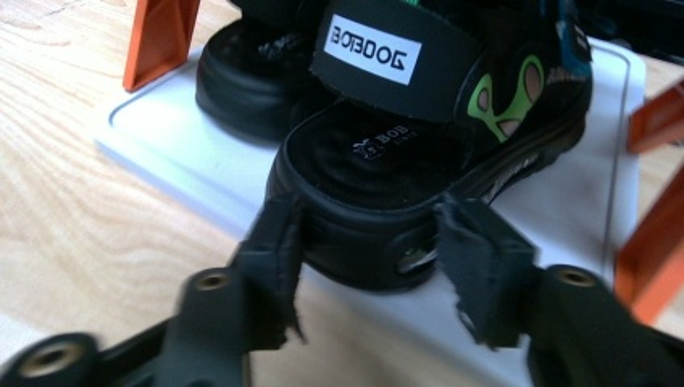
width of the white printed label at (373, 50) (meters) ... 0.011
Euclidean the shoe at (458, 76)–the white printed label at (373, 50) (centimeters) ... 2.6
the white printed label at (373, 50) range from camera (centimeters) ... 10.3
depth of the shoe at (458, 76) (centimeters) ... 10.2
